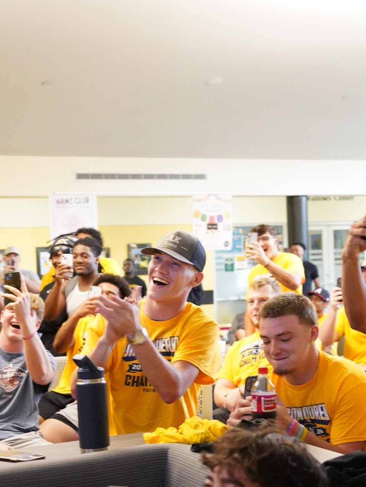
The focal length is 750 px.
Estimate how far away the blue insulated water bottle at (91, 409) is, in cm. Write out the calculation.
Edge pixels: (86, 356), (93, 451)
True size ~ 31.0 cm
Size in pixels = sqrt((93 - 86)**2 + (451 - 356)**2) = 95 px
Depth = focal length * true size / size in pixels = 750 * 31.0 / 95 = 244.7 cm
